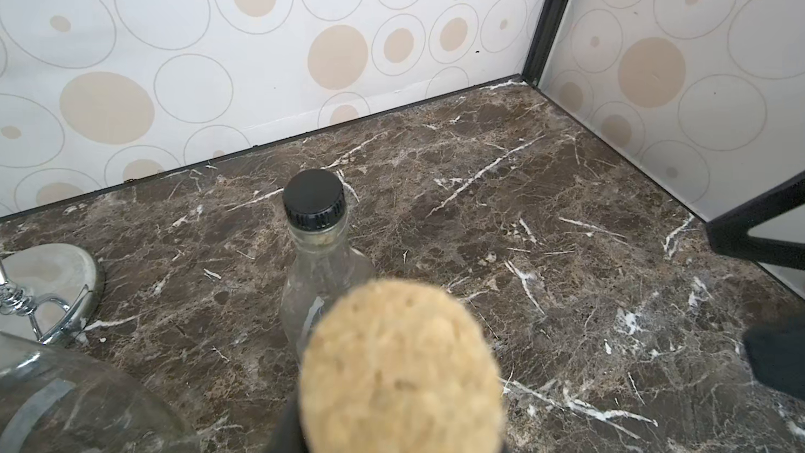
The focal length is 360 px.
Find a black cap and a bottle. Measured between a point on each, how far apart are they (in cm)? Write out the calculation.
Black cap: at (315, 198), depth: about 16.6 cm
Bottle: at (333, 268), depth: about 19.3 cm
Difference across the image: about 3.7 cm
Depth difference = 19.3 - 16.6 = 2.7 cm
Distance = sqrt(difference across the image^2 + depth difference^2) = sqrt(3.7^2 + 2.7^2) = 4.6 cm
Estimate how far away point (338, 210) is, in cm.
16.9
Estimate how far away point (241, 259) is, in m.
0.453
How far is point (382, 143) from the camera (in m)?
0.604
